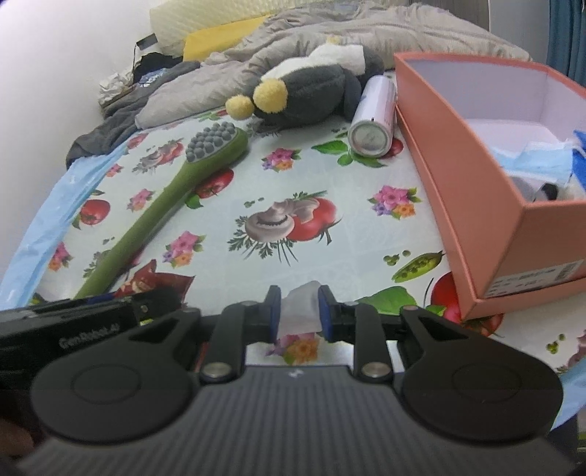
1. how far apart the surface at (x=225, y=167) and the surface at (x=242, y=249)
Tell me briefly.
The distance is about 0.181 m.
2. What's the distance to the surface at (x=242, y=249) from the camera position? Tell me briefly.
It's 0.289 m away.
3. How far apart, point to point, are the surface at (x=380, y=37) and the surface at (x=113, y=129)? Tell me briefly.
Around 0.847 m, point to point.
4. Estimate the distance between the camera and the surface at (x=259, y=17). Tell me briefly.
Its depth is about 1.427 m.
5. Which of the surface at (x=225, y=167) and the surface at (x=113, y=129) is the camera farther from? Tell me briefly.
Farther: the surface at (x=113, y=129)
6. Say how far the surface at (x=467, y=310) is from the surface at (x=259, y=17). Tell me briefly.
Just about 1.979 m.
